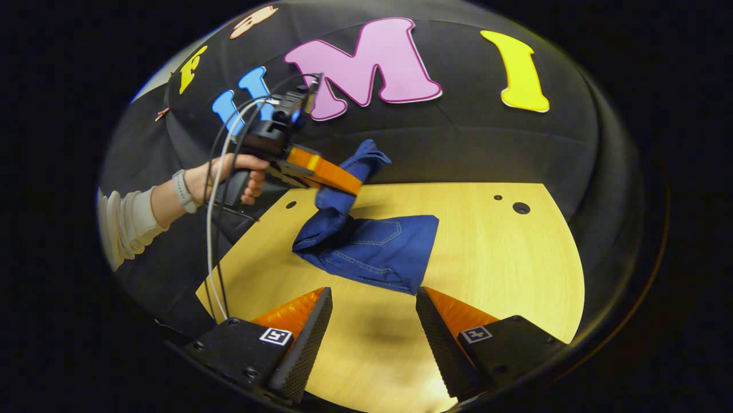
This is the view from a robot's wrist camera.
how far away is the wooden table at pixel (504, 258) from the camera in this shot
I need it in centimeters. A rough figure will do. 30 centimeters.
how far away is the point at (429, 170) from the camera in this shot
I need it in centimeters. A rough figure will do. 53 centimeters.
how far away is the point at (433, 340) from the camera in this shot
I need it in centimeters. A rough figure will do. 9 centimeters.
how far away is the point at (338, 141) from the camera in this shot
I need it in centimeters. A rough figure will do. 52 centimeters.
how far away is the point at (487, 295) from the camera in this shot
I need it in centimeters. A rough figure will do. 26 centimeters.
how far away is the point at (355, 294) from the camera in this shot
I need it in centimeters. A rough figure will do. 35 centimeters.
